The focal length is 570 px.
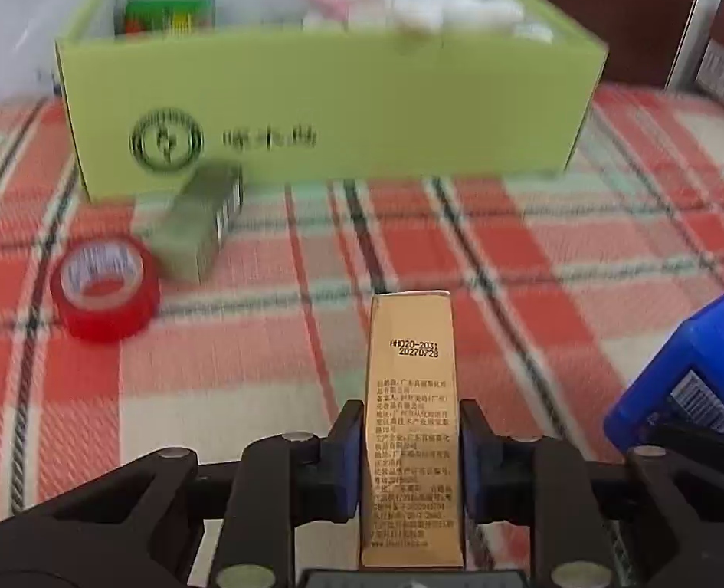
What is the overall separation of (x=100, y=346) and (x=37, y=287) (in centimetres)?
4.9

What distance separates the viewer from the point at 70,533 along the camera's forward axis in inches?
2.63

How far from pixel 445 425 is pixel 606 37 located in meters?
0.442

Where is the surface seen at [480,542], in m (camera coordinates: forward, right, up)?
(0.168, 0.037, -0.080)

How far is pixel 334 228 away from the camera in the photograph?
271mm

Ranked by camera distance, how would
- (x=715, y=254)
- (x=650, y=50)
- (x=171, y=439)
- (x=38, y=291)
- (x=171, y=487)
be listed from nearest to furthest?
1. (x=171, y=487)
2. (x=171, y=439)
3. (x=38, y=291)
4. (x=715, y=254)
5. (x=650, y=50)

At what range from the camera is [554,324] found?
0.244m

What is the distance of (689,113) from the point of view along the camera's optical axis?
1.393 feet

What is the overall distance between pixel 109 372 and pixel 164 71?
0.416ft

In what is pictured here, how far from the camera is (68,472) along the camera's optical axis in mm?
173

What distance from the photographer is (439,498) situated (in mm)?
115

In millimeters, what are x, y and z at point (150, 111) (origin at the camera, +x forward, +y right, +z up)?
(236, -97, 81)

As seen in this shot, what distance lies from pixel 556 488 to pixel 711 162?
0.402m

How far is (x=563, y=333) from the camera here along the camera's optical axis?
241 millimetres

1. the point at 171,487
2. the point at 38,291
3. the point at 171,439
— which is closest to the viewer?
the point at 171,487

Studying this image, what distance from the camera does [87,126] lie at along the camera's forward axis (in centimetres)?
23.2

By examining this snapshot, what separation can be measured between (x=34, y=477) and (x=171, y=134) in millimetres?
161

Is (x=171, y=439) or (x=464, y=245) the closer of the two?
(x=171, y=439)

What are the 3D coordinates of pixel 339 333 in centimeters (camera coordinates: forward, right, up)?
(22.8, -0.9, -1.6)

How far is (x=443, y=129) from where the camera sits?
0.282m

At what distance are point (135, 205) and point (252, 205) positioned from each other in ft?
0.195

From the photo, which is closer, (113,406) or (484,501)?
(484,501)

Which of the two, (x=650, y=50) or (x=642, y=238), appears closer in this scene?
(x=642, y=238)
